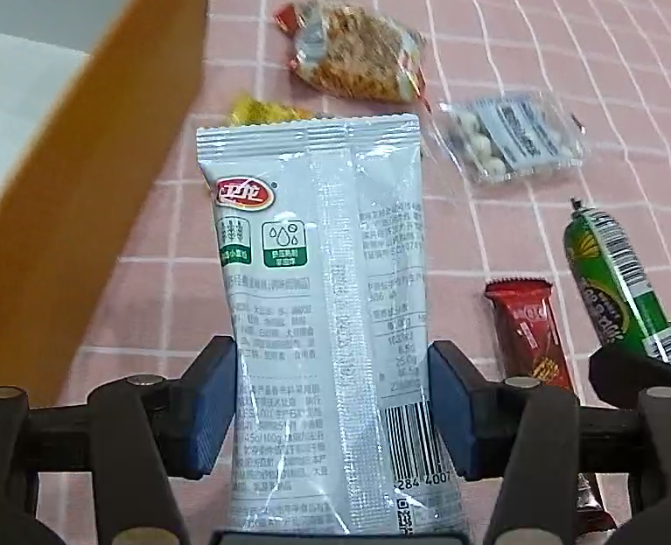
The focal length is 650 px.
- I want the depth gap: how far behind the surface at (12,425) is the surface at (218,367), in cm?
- About 4.5 cm
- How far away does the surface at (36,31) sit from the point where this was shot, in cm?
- About 34.3 cm
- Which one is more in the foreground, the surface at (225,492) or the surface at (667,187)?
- The surface at (225,492)
